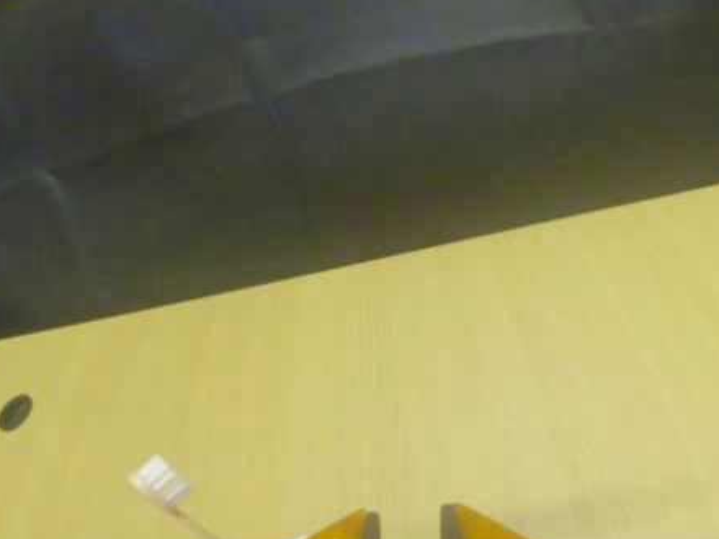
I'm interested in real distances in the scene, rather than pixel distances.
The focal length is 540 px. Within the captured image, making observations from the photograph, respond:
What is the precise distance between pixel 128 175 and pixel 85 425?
291mm

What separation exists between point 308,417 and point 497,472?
0.146 metres

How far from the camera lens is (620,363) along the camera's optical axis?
0.339 metres

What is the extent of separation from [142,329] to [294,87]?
30.3 centimetres

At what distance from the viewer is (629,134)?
1.465 ft

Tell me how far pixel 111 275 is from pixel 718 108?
69.4 cm

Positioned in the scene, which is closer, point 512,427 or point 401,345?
point 512,427

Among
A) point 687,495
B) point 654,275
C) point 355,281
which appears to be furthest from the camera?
point 355,281

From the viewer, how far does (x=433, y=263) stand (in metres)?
0.503

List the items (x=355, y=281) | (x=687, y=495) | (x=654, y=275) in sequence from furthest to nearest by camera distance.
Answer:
(x=355, y=281), (x=654, y=275), (x=687, y=495)

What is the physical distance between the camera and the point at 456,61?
42.7 centimetres

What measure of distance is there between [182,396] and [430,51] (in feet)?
1.274

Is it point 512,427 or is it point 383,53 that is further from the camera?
point 383,53

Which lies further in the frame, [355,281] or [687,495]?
[355,281]

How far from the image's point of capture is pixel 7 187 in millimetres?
548

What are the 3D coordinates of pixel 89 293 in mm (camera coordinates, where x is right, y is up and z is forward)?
(-345, -28, 625)

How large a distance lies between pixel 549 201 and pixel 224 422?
0.371 m

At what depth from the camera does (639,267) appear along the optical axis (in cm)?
41.2

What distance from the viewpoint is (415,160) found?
1.601 feet

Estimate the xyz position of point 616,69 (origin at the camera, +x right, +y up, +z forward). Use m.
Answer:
(0.224, 0.207, 0.411)

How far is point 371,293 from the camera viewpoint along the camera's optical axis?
19.30 inches

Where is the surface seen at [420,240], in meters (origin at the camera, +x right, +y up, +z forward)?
(0.062, 0.034, 0.537)

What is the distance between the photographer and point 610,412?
0.309 meters
